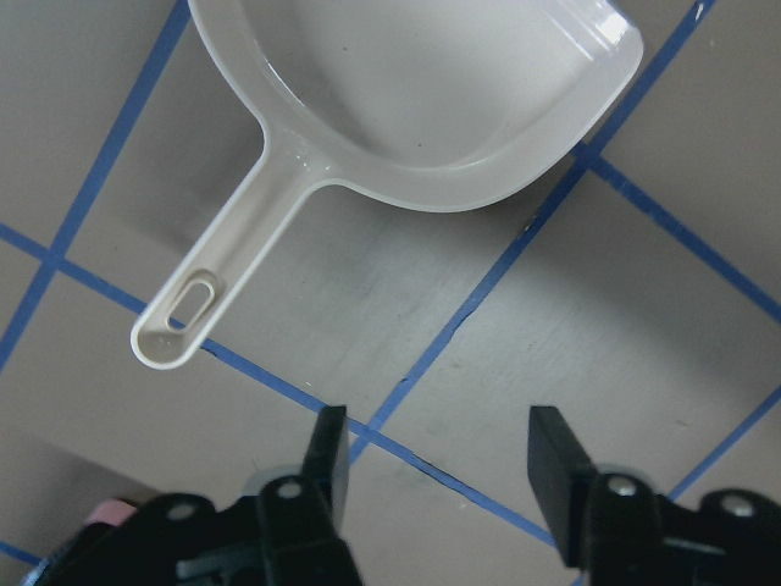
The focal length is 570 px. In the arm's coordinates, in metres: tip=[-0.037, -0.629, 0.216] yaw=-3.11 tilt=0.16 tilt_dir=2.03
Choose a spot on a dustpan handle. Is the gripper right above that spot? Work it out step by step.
Dustpan handle: pixel (239, 237)
Where the gripper would land: (402, 234)
Offset right in the image ≈ -0.088 m
Offset up in the image ≈ 0.017 m
Image right, in the arm's axes = (cos(yaw), sin(yaw)) = (cos(-3.11), sin(-3.11)) = (-1.000, -0.032)
Image up, in the arm's axes = (-sin(yaw), cos(yaw)) = (0.032, -1.000)
Move = offset right · image right + offset up · image up = -0.088 · (-1.000, -0.032) + 0.017 · (0.032, -1.000) = (0.089, -0.014) m
Goal = tip + move = (-0.037, -0.629) + (0.089, -0.014) = (0.052, -0.643) m
Length of the move = √(0.089² + (-0.014)²) = 0.090 m
Lined up (within 0.02 m)? 0.090 ≥ 0.02, so no
